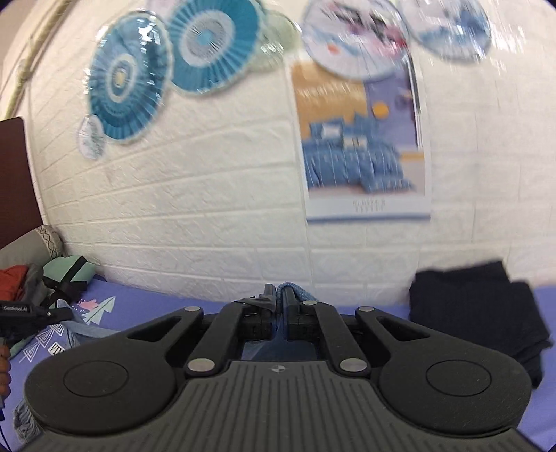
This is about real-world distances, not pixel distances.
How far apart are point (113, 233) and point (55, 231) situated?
45.0 centimetres

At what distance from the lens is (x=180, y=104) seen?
420mm

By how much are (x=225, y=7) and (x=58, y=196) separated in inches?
32.12

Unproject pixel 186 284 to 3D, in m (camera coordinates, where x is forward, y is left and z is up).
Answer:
(0.598, 0.226, -0.137)

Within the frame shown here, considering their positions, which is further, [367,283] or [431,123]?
[367,283]

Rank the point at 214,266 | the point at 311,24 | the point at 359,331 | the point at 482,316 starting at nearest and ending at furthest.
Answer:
the point at 359,331 < the point at 482,316 < the point at 311,24 < the point at 214,266

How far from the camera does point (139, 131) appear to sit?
468mm

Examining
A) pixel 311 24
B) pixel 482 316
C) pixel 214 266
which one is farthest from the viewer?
pixel 214 266

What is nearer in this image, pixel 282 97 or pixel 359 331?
pixel 359 331

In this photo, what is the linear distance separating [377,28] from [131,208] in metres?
0.629

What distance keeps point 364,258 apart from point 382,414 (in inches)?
16.46

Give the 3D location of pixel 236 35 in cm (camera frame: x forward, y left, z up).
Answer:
(34.1, 7.1, 31.7)

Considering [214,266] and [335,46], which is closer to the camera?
[335,46]

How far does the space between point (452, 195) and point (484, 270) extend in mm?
142

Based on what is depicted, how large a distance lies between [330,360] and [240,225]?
1.427 feet

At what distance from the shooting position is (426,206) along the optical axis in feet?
1.205

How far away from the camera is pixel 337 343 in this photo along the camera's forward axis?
0.067 m

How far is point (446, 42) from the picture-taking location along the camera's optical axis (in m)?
0.253

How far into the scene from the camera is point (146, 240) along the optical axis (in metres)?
0.586

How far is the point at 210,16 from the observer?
33.3 centimetres

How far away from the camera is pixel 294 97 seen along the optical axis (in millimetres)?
364

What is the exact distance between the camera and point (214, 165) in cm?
45.1

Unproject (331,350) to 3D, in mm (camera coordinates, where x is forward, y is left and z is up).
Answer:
(63, -14, -33)
